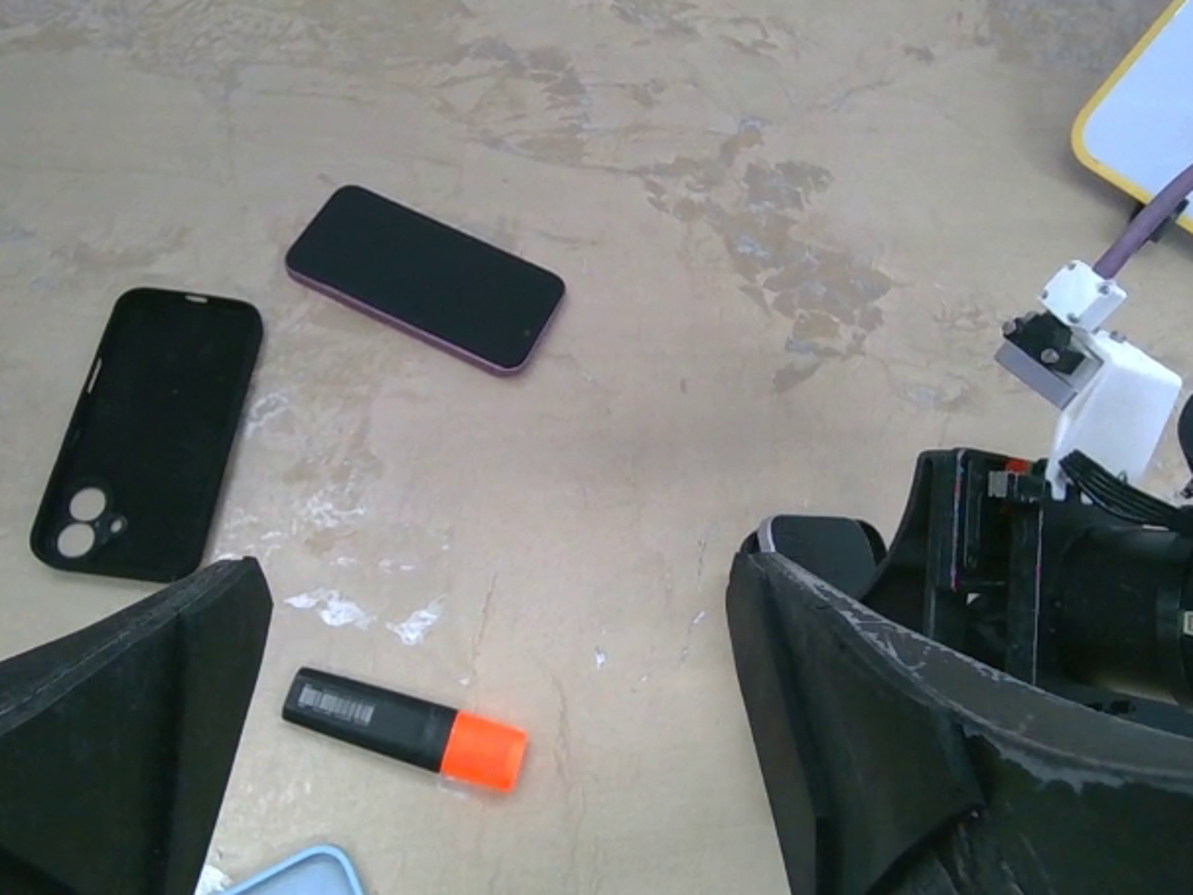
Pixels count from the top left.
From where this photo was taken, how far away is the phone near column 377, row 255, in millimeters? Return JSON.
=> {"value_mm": 470}
